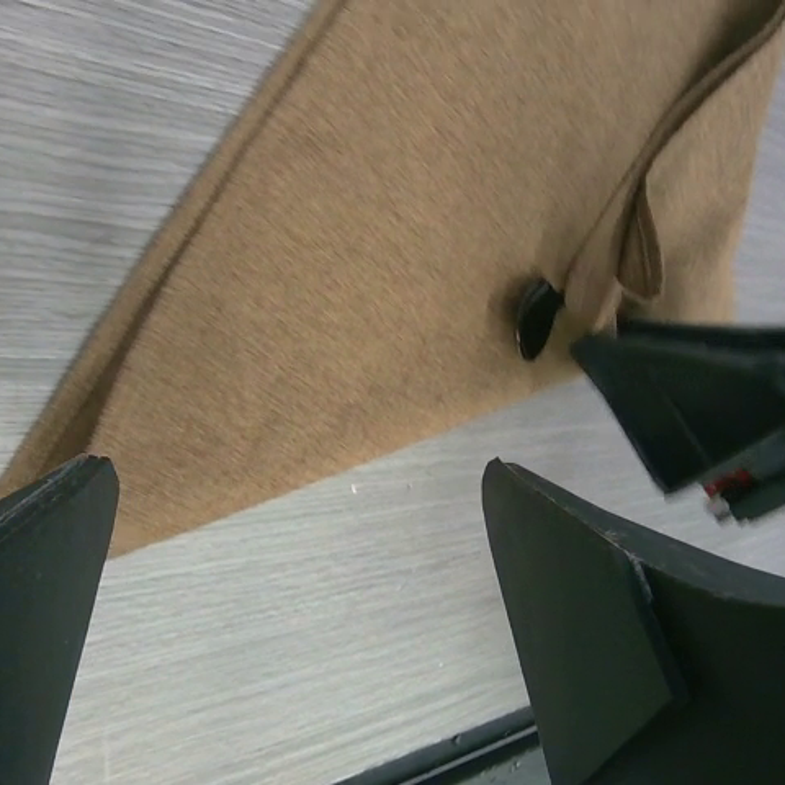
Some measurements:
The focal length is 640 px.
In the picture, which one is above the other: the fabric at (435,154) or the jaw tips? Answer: the fabric at (435,154)
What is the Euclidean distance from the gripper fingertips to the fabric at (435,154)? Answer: 0.18 metres
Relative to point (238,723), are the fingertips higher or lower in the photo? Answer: higher
